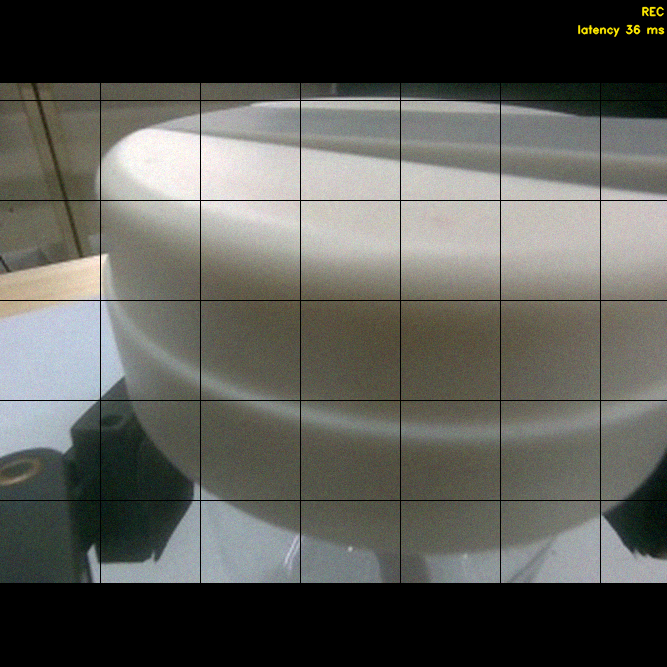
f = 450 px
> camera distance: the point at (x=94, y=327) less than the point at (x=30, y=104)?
yes
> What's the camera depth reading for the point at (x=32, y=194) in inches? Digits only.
46
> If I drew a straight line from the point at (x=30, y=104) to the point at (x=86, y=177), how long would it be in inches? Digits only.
8
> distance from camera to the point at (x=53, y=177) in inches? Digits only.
46
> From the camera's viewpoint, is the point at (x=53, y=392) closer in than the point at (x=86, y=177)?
yes
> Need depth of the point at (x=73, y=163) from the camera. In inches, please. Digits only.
47
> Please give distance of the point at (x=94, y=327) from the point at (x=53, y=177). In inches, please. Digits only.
46
